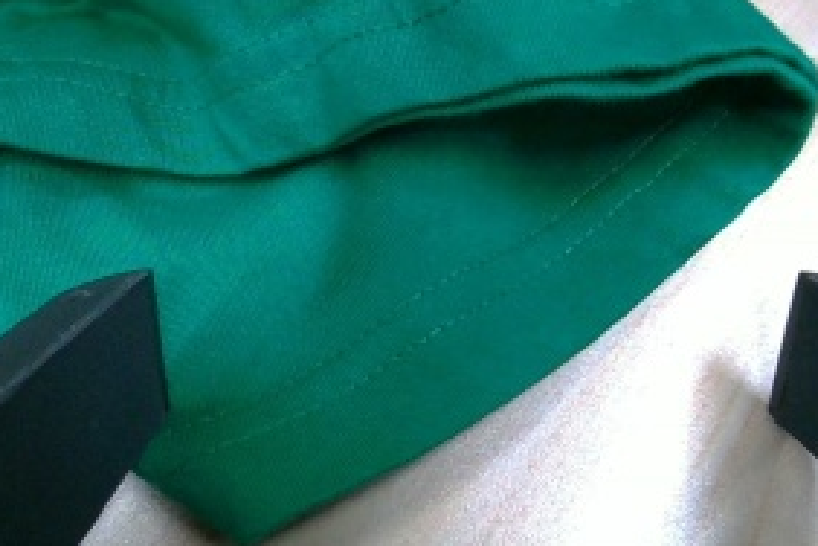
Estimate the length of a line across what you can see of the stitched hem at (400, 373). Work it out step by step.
Physical size ~ 12.0 cm
Endpoints: (183, 504), (803, 133)
Apparent size = sqrt((803 - 183)**2 + (504 - 133)**2) = 723 px
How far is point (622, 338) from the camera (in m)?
0.103
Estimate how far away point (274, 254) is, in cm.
10.2
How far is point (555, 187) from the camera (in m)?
0.100
